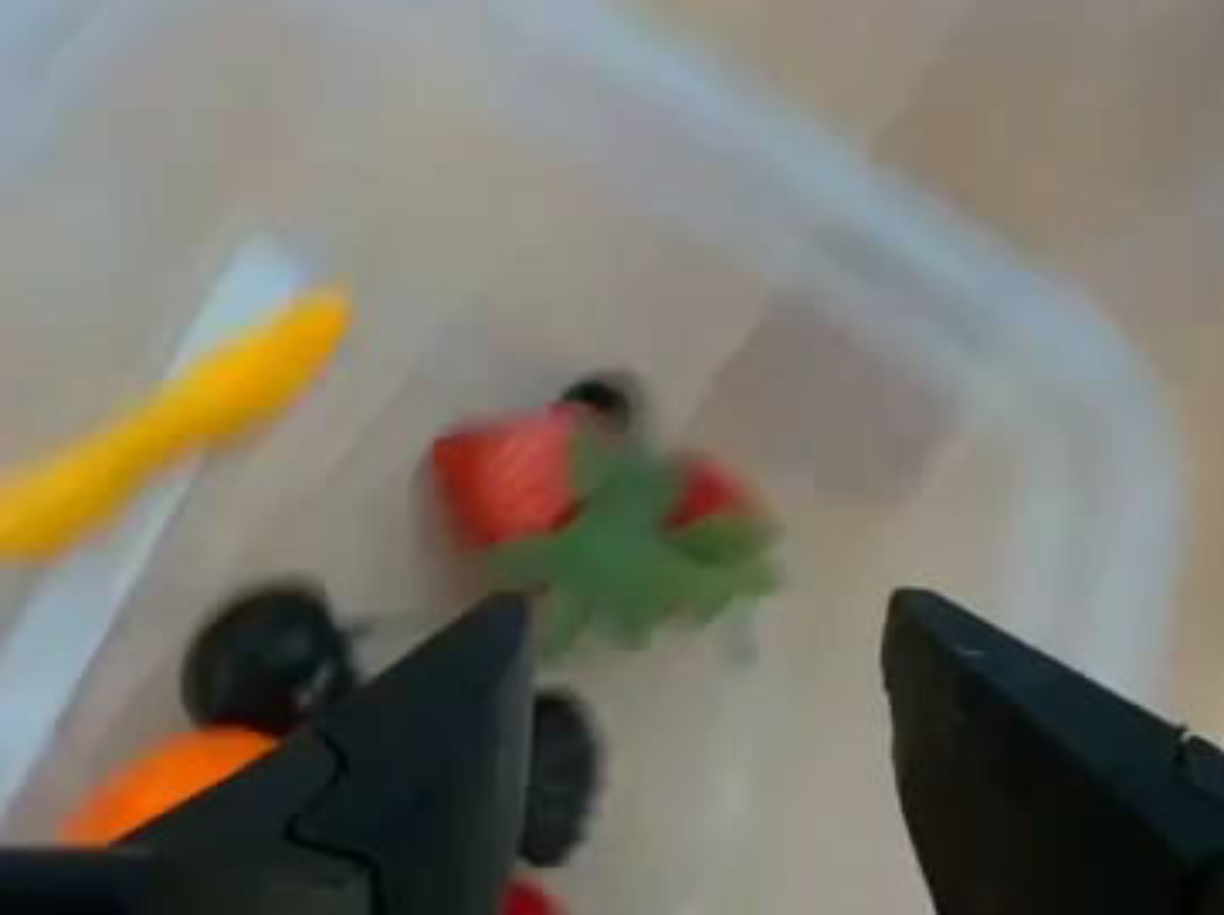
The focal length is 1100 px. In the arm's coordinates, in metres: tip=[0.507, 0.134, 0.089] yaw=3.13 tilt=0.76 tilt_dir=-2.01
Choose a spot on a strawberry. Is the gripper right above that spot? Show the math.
Strawberry: pixel (595, 499)
Spot straight below the gripper: (484, 722)
Offset right in the picture ≈ 0.013 m
Offset up in the picture ≈ 0.034 m
Picture right, in the arm's axes = (cos(yaw), sin(yaw)) = (cos(3.13), sin(3.13)) = (-1.000, 0.012)
Picture up, in the arm's axes = (-sin(yaw), cos(yaw)) = (-0.012, -1.000)
Move = offset right * picture right + offset up * picture up = 0.013 * (-1.000, 0.012) + 0.034 * (-0.012, -1.000) = (-0.013, -0.034) m
New position = tip + move = (0.507, 0.134) + (-0.013, -0.034) = (0.494, 0.100) m
Distance to move = sqrt((-0.013)^2 + (-0.034)^2) = 0.036 m
Lined up (within 0.02 m)? 0.036 >= 0.02, so no
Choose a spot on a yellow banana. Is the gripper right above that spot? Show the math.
Yellow banana: pixel (157, 421)
Spot straight below the gripper: (484, 722)
Offset right in the picture ≈ -0.056 m
Offset up in the picture ≈ 0.042 m
Picture right, in the arm's axes = (cos(yaw), sin(yaw)) = (cos(3.13), sin(3.13)) = (-1.000, 0.012)
Picture up, in the arm's axes = (-sin(yaw), cos(yaw)) = (-0.012, -1.000)
Move = offset right * picture right + offset up * picture up = -0.056 * (-1.000, 0.012) + 0.042 * (-0.012, -1.000) = (0.055, -0.043) m
New position = tip + move = (0.507, 0.134) + (0.055, -0.043) = (0.562, 0.091) m
Distance to move = sqrt(0.055^2 + (-0.043)^2) = 0.070 m
Lined up (within 0.02 m)? 0.070 >= 0.02, so no
